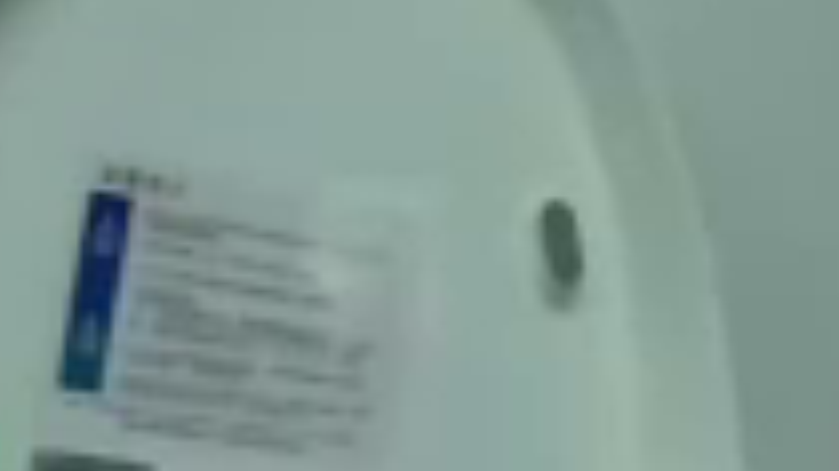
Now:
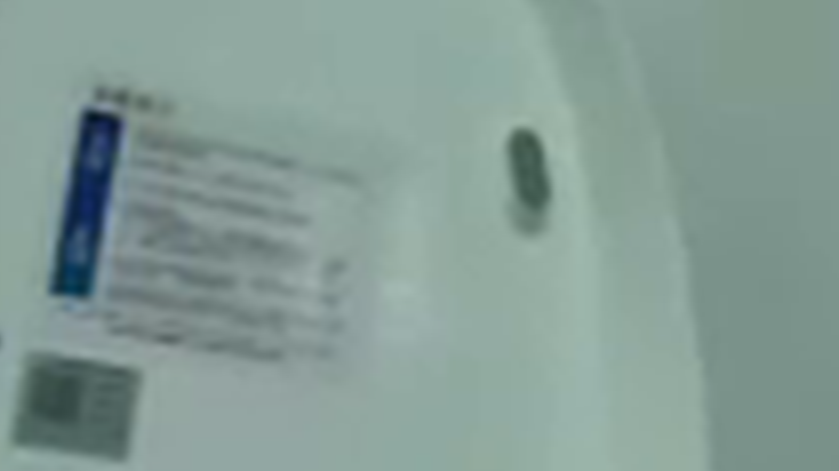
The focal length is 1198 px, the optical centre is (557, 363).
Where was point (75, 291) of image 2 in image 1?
[84, 384]
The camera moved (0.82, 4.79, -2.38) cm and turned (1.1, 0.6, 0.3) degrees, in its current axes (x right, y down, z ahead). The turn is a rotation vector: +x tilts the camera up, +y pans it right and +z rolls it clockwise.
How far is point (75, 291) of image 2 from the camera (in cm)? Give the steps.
In image 1: (84, 384)
Lens distortion: too large to triangulate
Depth by eye ≈ 48.0 cm
